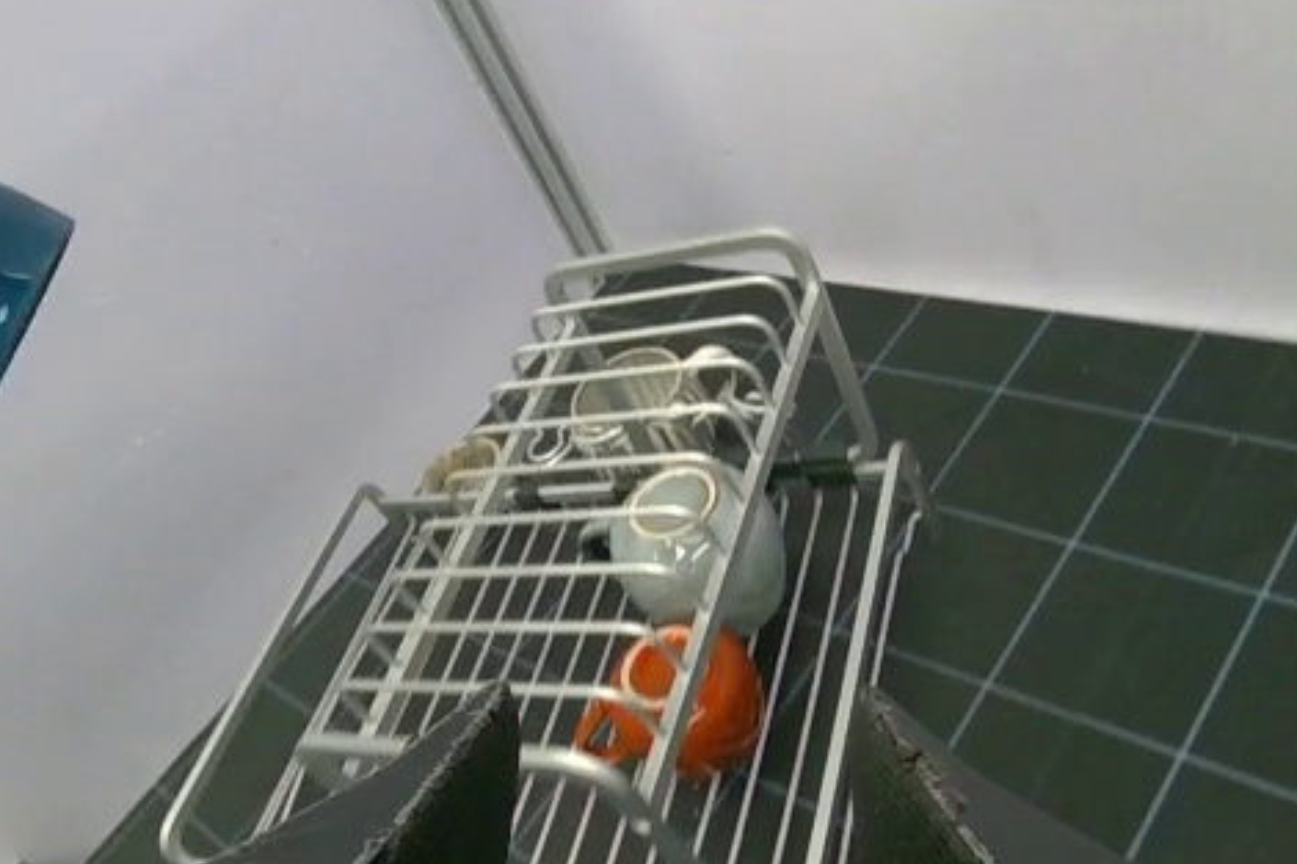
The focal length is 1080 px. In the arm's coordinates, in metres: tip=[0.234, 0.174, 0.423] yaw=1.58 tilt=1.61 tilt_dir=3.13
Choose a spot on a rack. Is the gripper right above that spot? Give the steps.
Rack: at (682, 857)
Going straight down, the gripper lands: below the image
Offset right in the image ~ -0.092 m
Offset up in the image ~ 0.107 m
Image right, in the arm's axes = (cos(yaw), sin(yaw)) = (cos(1.58), sin(1.58)) = (-0.009, 1.000)
Image up, in the arm's axes = (-sin(yaw), cos(yaw)) = (-1.000, -0.009)
Move = offset right * image right + offset up * image up = -0.092 * (-0.009, 1.000) + 0.107 * (-1.000, -0.009) = (-0.106, -0.093) m
New position = tip + move = (0.234, 0.174) + (-0.106, -0.093) = (0.128, 0.081) m
Distance to move = sqrt((-0.106)**2 + (-0.093)**2) = 0.141 m
Lined up (within 0.02 m)? 0.141 >= 0.02, so no
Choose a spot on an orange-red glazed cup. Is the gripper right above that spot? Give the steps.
Orange-red glazed cup: at (727, 719)
Going straight down, the gripper lands: below the image
Offset right in the image ~ -0.111 m
Offset up in the image ~ 0.242 m
Image right, in the arm's axes = (cos(yaw), sin(yaw)) = (cos(1.58), sin(1.58)) = (-0.009, 1.000)
Image up, in the arm's axes = (-sin(yaw), cos(yaw)) = (-1.000, -0.009)
Move = offset right * image right + offset up * image up = -0.111 * (-0.009, 1.000) + 0.242 * (-1.000, -0.009) = (-0.241, -0.113) m
New position = tip + move = (0.234, 0.174) + (-0.241, -0.113) = (-0.007, 0.061) m
Distance to move = sqrt((-0.241)**2 + (-0.113)**2) = 0.266 m
Lined up (within 0.02 m)? 0.266 >= 0.02, so no
